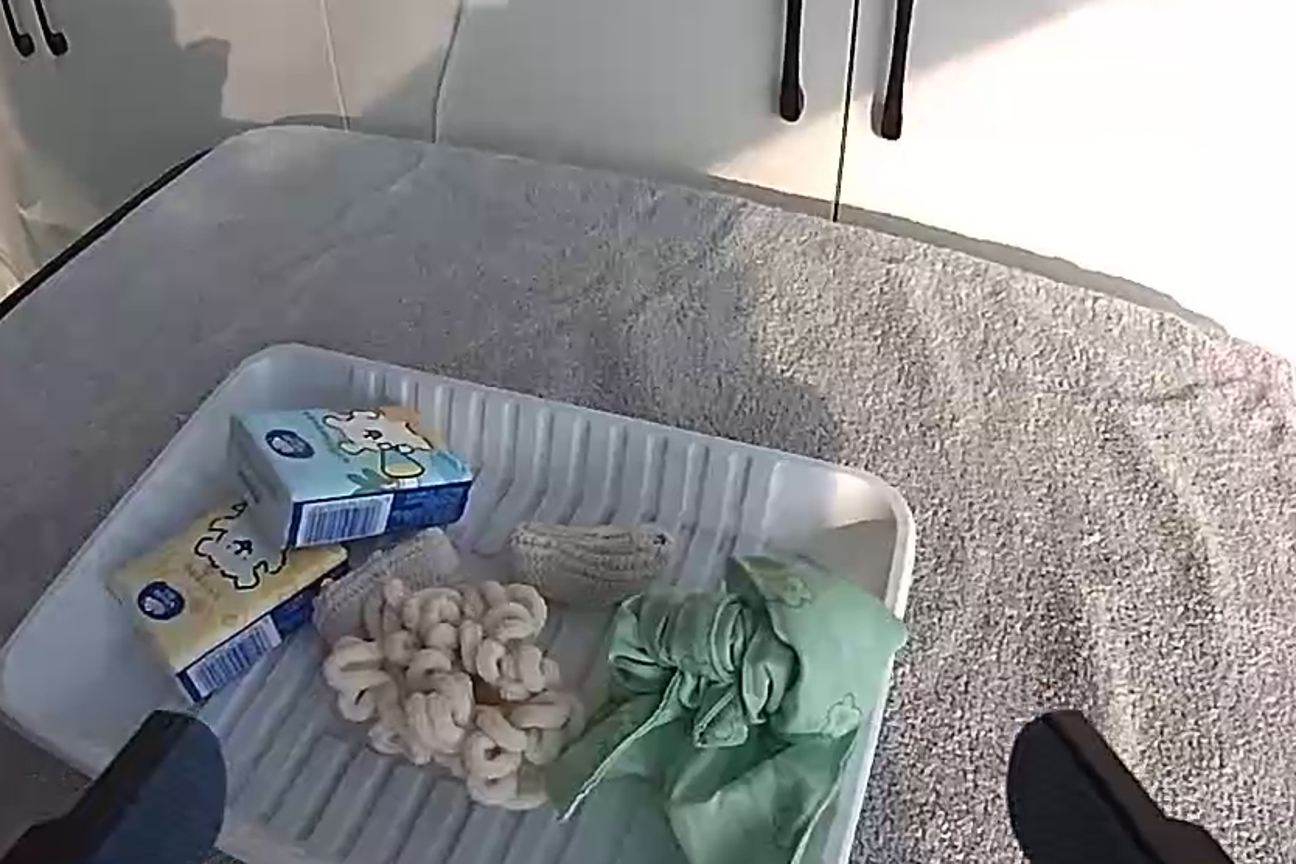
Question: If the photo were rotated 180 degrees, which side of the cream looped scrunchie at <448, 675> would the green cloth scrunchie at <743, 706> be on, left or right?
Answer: Left.

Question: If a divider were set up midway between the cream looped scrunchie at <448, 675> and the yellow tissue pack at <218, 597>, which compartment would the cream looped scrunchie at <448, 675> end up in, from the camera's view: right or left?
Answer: Right.

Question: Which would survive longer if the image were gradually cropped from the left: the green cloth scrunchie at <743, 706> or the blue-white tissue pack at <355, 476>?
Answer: The green cloth scrunchie.

